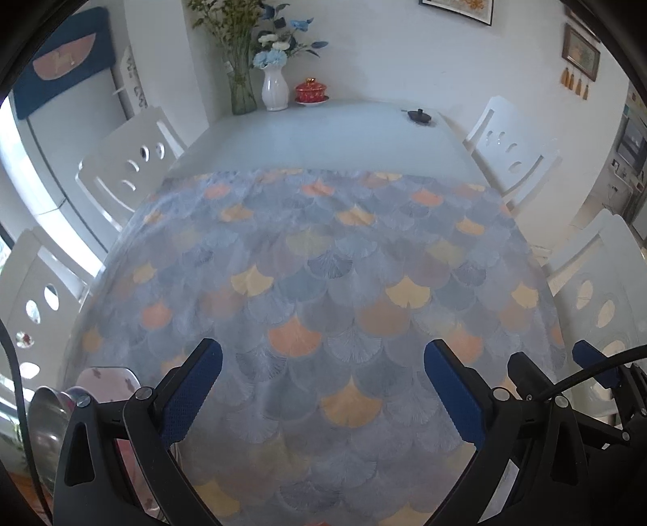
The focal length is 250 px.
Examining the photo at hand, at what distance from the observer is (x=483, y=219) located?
1.190 ft

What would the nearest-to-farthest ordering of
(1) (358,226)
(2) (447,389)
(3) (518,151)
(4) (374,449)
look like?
(2) (447,389) < (4) (374,449) < (1) (358,226) < (3) (518,151)

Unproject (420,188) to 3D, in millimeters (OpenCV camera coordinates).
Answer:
(183, -150, 413)

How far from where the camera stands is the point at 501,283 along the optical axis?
28.6cm

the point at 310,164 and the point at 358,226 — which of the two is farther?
the point at 310,164

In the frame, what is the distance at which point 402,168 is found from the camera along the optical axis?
456 mm

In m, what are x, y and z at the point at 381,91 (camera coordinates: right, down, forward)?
(0.214, -0.633, 0.695)

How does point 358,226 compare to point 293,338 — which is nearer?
point 293,338

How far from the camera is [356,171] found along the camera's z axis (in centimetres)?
44.6

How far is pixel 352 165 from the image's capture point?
1.516 ft

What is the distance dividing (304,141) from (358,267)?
0.386 metres

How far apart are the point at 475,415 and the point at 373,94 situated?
945 mm

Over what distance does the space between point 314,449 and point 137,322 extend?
280 mm

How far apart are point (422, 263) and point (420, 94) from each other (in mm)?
757

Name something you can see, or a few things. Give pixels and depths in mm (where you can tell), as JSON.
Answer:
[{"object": "worktop", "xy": [306, 130], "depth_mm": 577}, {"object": "steel bowl", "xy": [46, 429]}, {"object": "red pot", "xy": [309, 91], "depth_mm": 649}, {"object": "white vase", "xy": [274, 91], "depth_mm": 641}, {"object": "floral plate", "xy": [106, 382]}, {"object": "patterned cloth", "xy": [320, 259], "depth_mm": 323}]

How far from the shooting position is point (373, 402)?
0.715 feet

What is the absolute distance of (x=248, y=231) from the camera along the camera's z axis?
36.0 cm

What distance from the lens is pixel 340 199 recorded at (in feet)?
1.294
